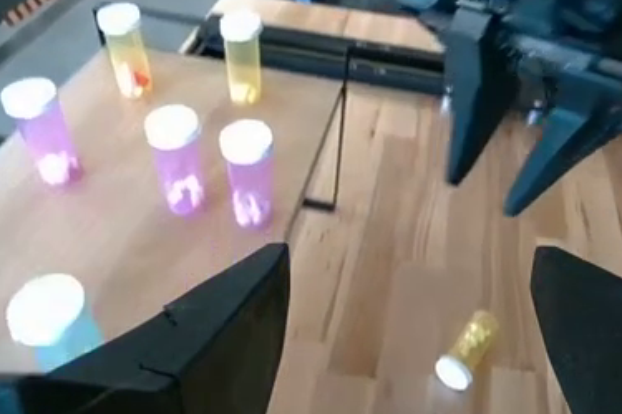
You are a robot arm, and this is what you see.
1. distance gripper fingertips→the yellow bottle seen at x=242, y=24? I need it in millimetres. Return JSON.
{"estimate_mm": 293}
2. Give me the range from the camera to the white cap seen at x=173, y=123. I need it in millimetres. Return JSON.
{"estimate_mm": 279}
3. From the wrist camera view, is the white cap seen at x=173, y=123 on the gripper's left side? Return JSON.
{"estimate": true}
